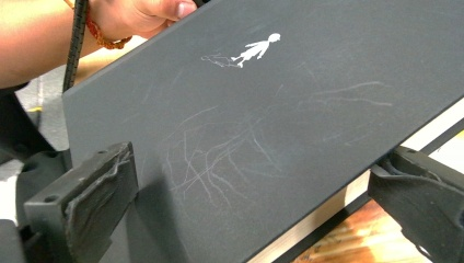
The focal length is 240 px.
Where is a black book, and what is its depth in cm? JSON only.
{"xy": [274, 110], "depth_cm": 9.9}
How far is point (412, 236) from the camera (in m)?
0.07
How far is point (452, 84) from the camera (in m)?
0.09
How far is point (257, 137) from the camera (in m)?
0.09
